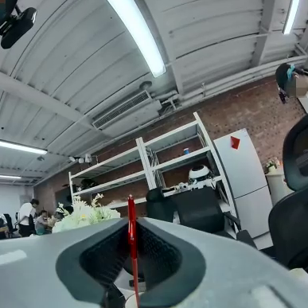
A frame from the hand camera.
Operator: Looking at this photo, what's the depth of the point at 188,127, in cm? No need to be exact. Write numbers in words.
Robot: one hundred seventy-nine centimetres
Operator: Between the point at 78,145 and the point at 220,131, which is nearer the lens?
Robot: the point at 220,131
Operator: Taking 100 centimetres as the threshold, is the point at 134,109 beyond it from the camera?
Robot: yes
Operator: How far away from the viewer does the point at 183,180 sit, in cm? No need to be exact. Write numbers in words.
Robot: two hundred fourteen centimetres
Operator: What's the depth of the point at 118,109 in this frame, in cm? No need to be exact. Write numbers in words.
Robot: two hundred nine centimetres
